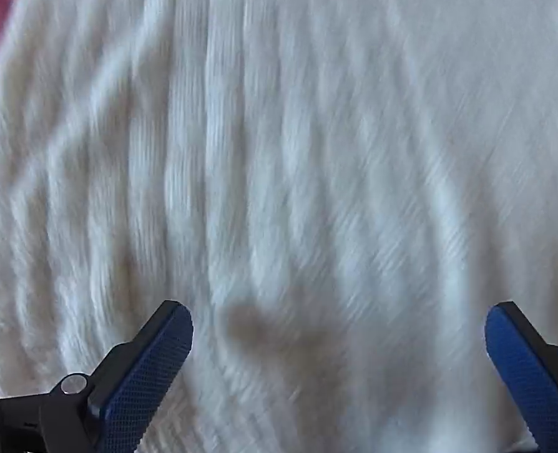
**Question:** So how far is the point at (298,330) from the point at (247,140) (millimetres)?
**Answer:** Estimated: 84 mm.

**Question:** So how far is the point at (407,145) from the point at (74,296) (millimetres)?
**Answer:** Estimated: 169 mm.

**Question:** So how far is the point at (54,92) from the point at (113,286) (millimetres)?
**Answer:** Estimated: 93 mm.

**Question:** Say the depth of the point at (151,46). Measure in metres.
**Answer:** 0.167 m, roughly.

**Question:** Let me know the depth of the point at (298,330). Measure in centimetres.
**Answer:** Close to 15.9 cm.

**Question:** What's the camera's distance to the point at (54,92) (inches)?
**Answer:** It's roughly 5.9 in from the lens.

